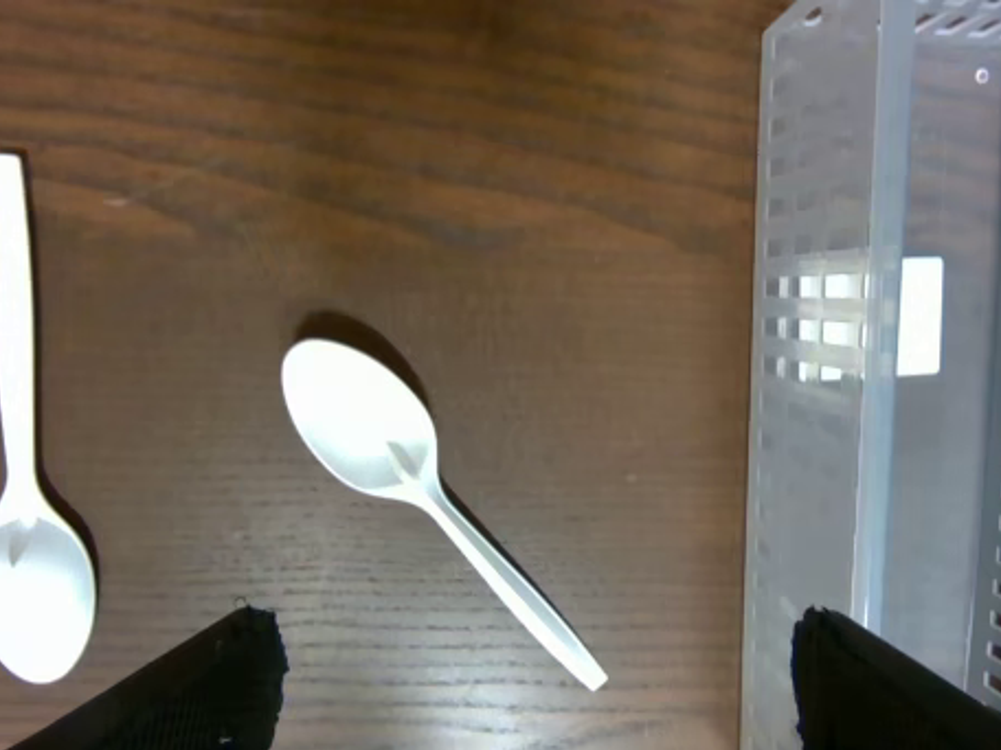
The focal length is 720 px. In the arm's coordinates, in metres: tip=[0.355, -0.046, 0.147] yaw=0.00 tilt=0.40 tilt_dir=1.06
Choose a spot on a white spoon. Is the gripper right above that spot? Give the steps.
White spoon: at (374, 435)
Going straight down, the gripper lands at: (437, 447)
Gap right in the picture ~ -0.021 m
Gap up in the picture ~ 0.005 m
Picture right, in the arm's axes = (cos(yaw), sin(yaw)) = (cos(0.00), sin(0.00)) = (1.000, 0.000)
Picture up, in the arm's axes = (-sin(yaw), cos(yaw)) = (0.000, 1.000)
Move = gap right * picture right + gap up * picture up = -0.021 * (1.000, 0.000) + 0.005 * (0.000, 1.000) = (-0.021, 0.005) m
Goal = tip + move = (0.355, -0.046) + (-0.021, 0.005) = (0.334, -0.041) m
Length of the move = sqrt((-0.021)**2 + 0.005**2) = 0.022 m
Lined up (within 0.02 m)? 0.022 >= 0.02, so no
